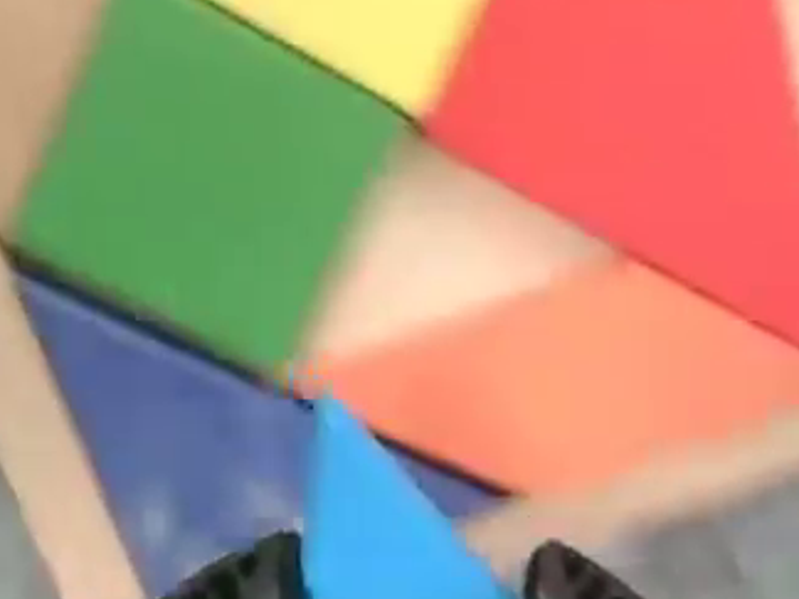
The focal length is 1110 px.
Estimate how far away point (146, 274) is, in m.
0.135
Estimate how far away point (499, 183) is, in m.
0.145
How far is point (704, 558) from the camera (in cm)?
16.9
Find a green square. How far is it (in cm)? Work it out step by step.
Location: (210, 158)
Edge pixels: (68, 105), (338, 242)
Apparent span = √((338 - 68)² + (242 - 105)²) = 303 px
Actual span ≈ 3.5 cm
Depth = focal length · actual span / apparent span = 1110 · 3.5 / 303 = 12.8 cm
